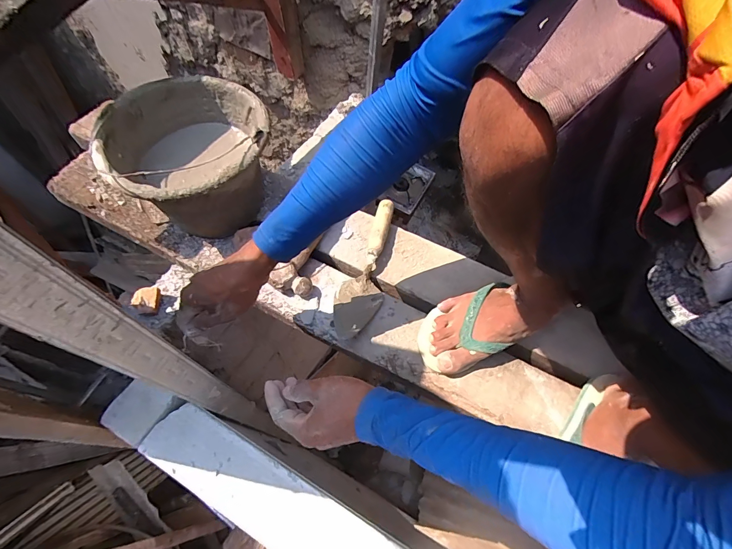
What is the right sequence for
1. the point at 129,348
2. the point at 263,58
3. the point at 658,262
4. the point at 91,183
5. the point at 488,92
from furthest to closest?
the point at 263,58
the point at 91,183
the point at 658,262
the point at 129,348
the point at 488,92

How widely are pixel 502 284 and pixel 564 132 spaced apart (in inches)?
16.89

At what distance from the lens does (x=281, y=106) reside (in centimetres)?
112.9

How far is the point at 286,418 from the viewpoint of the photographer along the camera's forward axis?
1.235 feet

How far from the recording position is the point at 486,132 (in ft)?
0.720

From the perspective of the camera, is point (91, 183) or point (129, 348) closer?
point (129, 348)

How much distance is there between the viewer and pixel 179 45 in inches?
44.86

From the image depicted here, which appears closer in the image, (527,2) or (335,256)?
(527,2)

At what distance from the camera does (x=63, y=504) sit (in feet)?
5.022

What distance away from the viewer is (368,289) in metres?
0.586

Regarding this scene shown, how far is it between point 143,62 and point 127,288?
3.985 feet

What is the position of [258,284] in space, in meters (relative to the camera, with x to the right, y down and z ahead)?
(-0.128, 0.012, 0.405)

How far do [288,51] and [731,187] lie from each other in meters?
0.956

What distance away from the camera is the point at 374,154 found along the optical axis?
14.09 inches

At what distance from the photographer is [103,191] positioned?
2.083 ft

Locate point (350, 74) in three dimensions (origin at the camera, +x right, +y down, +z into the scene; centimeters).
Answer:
(-4.1, -53.4, 91.0)

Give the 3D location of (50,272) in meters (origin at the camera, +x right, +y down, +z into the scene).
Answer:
(-0.156, -0.001, 0.169)

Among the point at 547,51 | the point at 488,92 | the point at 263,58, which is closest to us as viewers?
the point at 547,51

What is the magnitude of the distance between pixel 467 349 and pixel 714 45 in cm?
44.8

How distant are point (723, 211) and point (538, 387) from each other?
44.2cm

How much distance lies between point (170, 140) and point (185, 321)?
1.117 ft

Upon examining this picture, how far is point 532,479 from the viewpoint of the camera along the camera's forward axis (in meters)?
0.254

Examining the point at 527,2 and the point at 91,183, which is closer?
the point at 527,2
